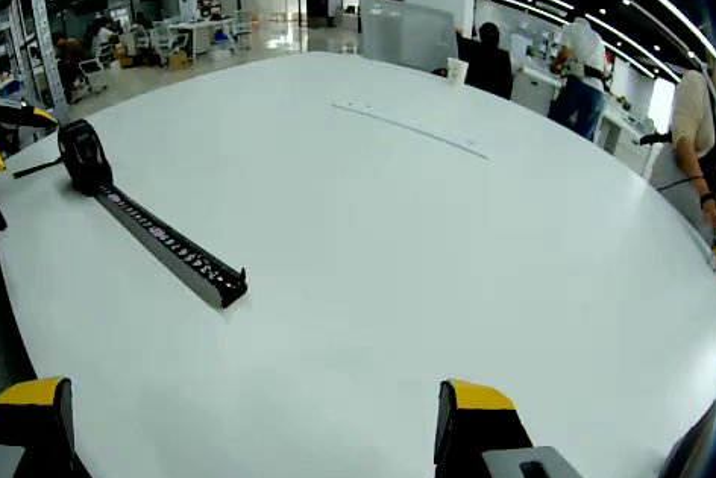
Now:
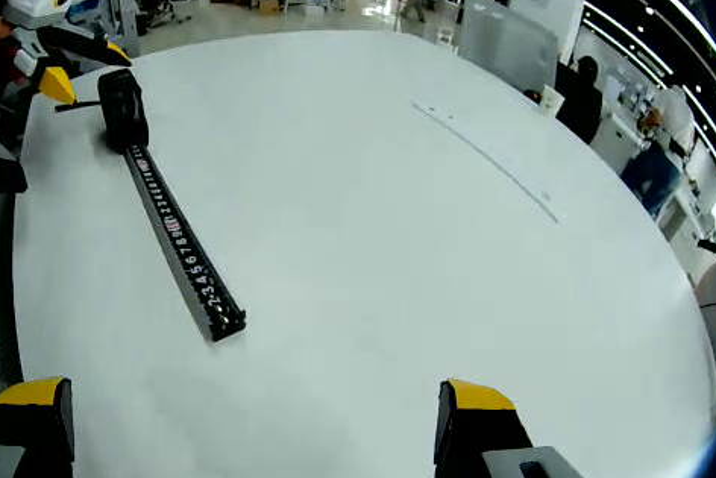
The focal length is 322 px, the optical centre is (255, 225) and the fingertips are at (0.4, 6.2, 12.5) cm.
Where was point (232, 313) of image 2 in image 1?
[232, 277]
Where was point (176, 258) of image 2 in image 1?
[170, 253]
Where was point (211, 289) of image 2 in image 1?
[208, 267]
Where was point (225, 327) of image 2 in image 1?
[230, 290]
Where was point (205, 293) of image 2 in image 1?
[204, 271]
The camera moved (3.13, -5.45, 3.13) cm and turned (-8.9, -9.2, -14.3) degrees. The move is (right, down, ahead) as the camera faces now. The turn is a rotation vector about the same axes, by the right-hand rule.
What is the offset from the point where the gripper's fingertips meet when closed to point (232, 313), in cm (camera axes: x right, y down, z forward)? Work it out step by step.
Same point in image 1: (232, 277)
Lens distortion: small
With the camera's turn undone = (232, 277) rotated by (8.9, 9.2, 14.3) degrees = (278, 226)
Shift in y = 226 - 313 = -87 px
Pixels from centre = 226 - 225 = 1 px
Depth = (focal length · move down - pixels from centre · move ahead) / shift = (322 · (-5.45) - 1 · 3.13) / (-87) = (-1754.9 - 3.13) / (-87) = -1758.03 / (-87) = 20.2 cm
Right of the camera ≈ -1.5 cm
Down from the camera ≈ 5.7 cm
From the fingertips = (right, down, depth) - fingertips = (-1.5, 5.7, 20.2) - (0.4, 6.2, 12.5) = (-1.9, -0.5, 7.7) cm
Would closing now pinch that exact spot? no
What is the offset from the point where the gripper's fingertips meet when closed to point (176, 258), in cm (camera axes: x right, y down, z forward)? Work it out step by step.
Same point in image 1: (170, 253)
Lens distortion: small
With the camera's turn undone = (170, 253) rotated by (8.9, 9.2, 14.3) degrees = (225, 188)
Shift in y = 188 - 258 = -70 px
Pixels from centre = 188 - 225 = -37 px
Depth = (focal length · move down - pixels from centre · move ahead) / shift = (322 · (-5.45) - (-37) · 3.13) / (-70) = (-1754.9 - (-115.81)) / (-70) = -1639.09 / (-70) = 23.4 cm
Right of the camera = (x - centre x) · depth / focal length = (176 - 255) · 23.4 / 322 = -5.7 cm
Down from the camera = (y - centre y) · depth / focal length = (258 - 225) · 23.4 / 322 = 2.4 cm
From the fingertips = (right, down, depth) - fingertips = (-5.7, 2.4, 23.4) - (0.4, 6.2, 12.5) = (-6.1, -3.8, 10.9) cm
Would closing now pinch that exact spot? no
